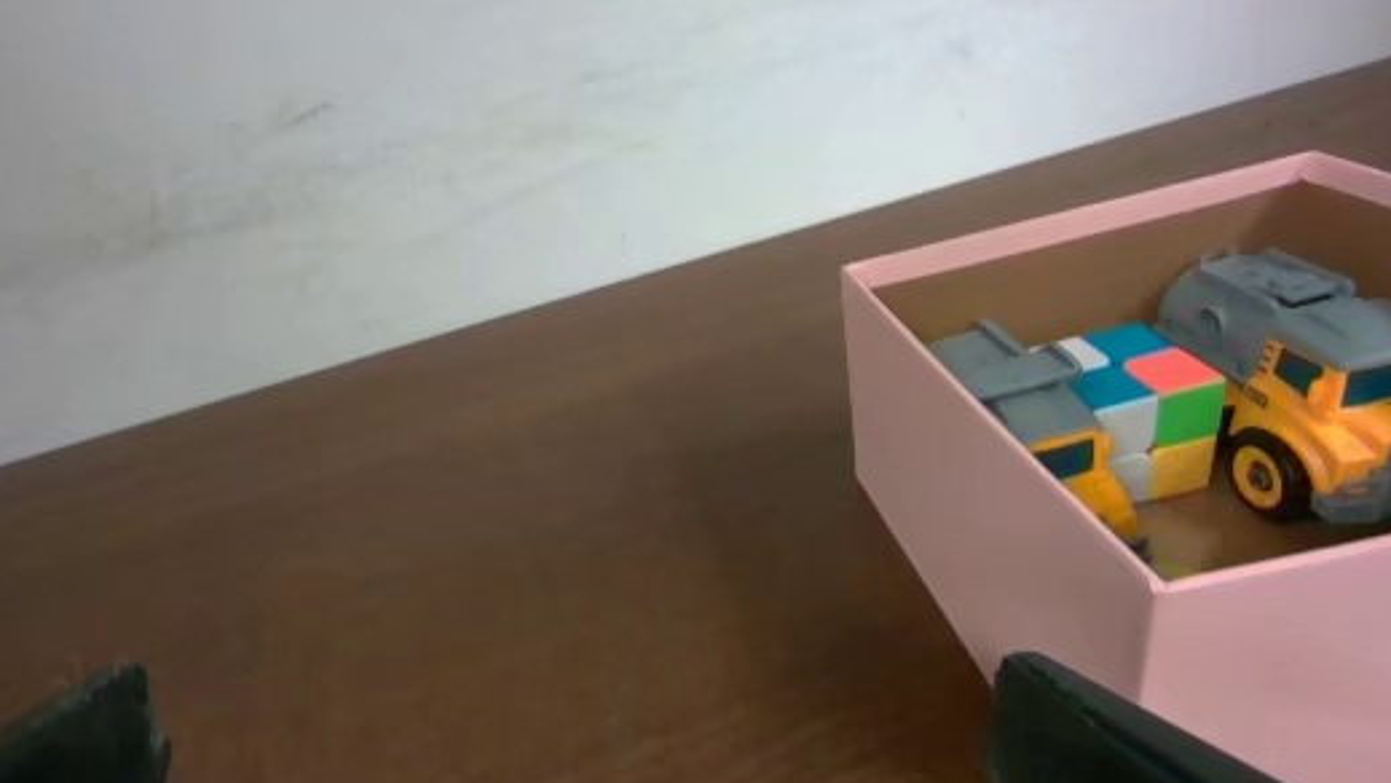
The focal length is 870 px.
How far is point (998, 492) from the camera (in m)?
0.242
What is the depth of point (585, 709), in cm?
31.1
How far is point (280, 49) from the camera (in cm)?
52.3
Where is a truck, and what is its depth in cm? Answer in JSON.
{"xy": [1319, 352], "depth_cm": 28.5}
